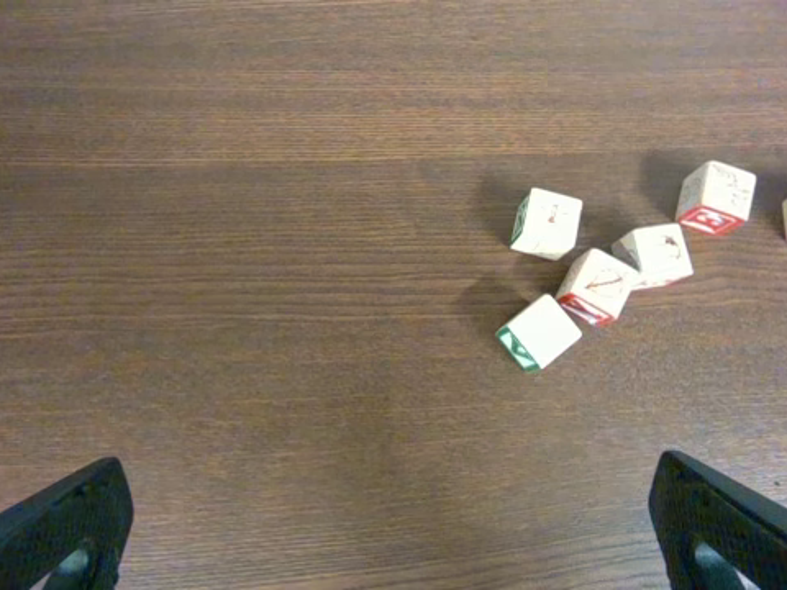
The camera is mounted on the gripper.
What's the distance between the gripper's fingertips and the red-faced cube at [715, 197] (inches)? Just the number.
11.9
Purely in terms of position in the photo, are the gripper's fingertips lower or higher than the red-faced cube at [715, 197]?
lower
